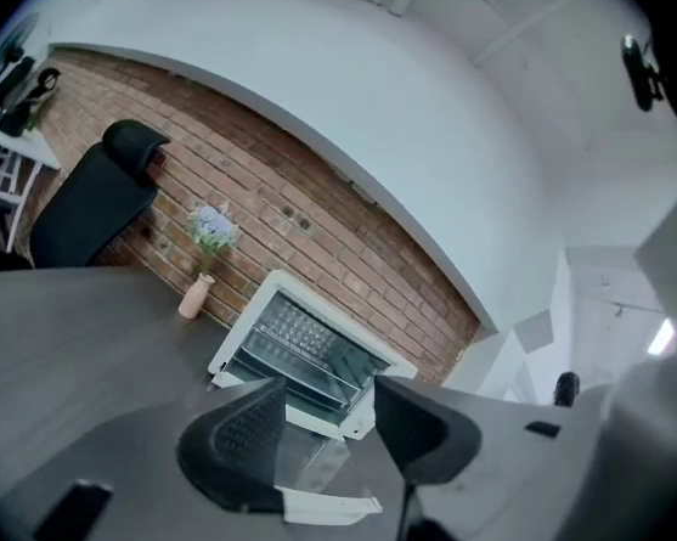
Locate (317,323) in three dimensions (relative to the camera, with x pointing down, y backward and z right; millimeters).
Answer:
(180, -597, -69)

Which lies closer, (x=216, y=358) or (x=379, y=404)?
(x=379, y=404)

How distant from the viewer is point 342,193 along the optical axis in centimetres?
65.8

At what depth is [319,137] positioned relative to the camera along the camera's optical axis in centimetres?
51.4

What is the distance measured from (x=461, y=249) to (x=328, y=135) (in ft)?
2.03

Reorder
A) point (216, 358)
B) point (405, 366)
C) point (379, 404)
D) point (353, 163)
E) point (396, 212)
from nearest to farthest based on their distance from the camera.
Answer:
point (379, 404) < point (216, 358) < point (405, 366) < point (353, 163) < point (396, 212)

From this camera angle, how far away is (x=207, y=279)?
17.41 inches

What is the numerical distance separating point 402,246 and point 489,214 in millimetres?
458

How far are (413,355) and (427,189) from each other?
69.9cm

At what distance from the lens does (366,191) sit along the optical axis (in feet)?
2.06

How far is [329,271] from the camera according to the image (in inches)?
25.55

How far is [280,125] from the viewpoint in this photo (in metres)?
0.54

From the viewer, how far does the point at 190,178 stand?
19.81 inches

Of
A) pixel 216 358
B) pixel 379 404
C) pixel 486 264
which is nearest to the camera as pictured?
pixel 379 404

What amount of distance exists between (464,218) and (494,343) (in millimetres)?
670

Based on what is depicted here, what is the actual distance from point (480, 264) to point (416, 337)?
42.8 centimetres

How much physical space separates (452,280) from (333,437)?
73.9 centimetres

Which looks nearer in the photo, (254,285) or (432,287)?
(254,285)

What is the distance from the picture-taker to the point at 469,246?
2.176ft

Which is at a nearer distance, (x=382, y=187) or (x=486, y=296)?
(x=382, y=187)

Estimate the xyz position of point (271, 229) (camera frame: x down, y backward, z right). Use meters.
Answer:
(-0.142, -0.591, -0.223)

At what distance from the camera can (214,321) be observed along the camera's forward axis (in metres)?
0.51

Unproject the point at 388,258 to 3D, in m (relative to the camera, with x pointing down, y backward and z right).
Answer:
(-0.049, -0.714, 0.196)
